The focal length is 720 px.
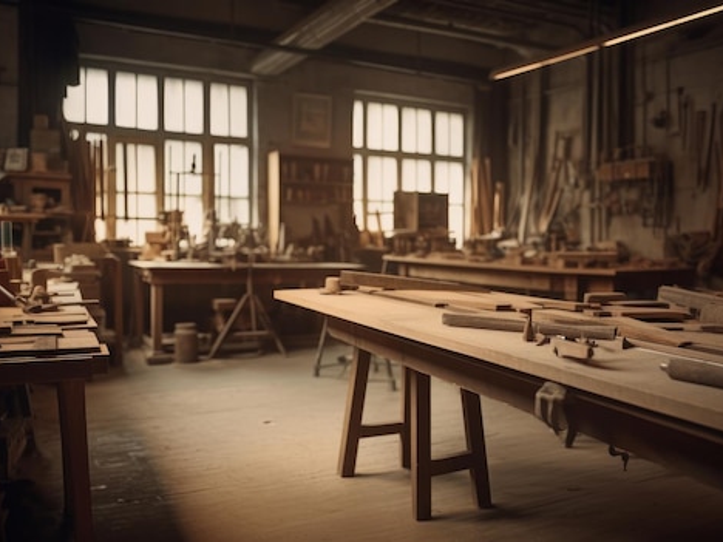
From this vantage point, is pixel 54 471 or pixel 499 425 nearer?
pixel 54 471

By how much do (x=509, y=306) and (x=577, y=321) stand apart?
53cm

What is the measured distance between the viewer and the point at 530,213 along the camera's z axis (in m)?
10.4

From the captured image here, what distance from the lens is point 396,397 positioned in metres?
5.37

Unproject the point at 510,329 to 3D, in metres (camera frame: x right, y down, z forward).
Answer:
(0.47, 0.19, 2.27)

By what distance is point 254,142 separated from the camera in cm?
925

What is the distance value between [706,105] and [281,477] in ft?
22.1

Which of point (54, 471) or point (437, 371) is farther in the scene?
point (54, 471)

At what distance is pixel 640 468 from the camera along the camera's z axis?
3704 mm

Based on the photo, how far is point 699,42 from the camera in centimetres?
799

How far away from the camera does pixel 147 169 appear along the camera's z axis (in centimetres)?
871

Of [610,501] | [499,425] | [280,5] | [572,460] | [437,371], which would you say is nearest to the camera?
[437,371]

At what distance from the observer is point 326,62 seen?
376 inches

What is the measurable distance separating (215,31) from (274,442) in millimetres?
5827

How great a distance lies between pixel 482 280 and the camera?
23.8ft

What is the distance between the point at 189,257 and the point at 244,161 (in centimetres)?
207

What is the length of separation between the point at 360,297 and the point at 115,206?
5.70 meters

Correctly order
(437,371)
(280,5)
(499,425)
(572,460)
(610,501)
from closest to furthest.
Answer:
(437,371), (610,501), (572,460), (499,425), (280,5)

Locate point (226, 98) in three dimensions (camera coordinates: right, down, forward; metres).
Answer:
(-1.72, -2.20, 9.18)

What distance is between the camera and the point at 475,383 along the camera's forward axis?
2.37 meters

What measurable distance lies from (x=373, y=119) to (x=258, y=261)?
11.5ft

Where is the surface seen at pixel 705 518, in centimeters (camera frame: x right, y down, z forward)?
(147, 106, 306)

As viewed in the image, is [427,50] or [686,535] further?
[427,50]
